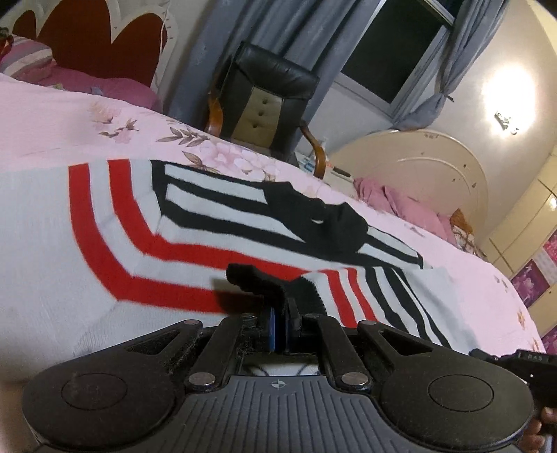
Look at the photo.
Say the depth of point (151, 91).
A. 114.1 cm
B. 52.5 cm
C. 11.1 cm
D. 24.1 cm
A. 114.1 cm
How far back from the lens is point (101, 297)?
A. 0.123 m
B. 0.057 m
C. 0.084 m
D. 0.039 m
A. 0.123 m
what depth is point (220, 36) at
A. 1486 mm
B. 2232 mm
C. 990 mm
C. 990 mm
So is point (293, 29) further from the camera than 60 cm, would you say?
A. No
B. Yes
B. Yes
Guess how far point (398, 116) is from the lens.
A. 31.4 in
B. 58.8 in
B. 58.8 in
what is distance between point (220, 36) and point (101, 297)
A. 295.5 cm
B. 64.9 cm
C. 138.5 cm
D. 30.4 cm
C. 138.5 cm
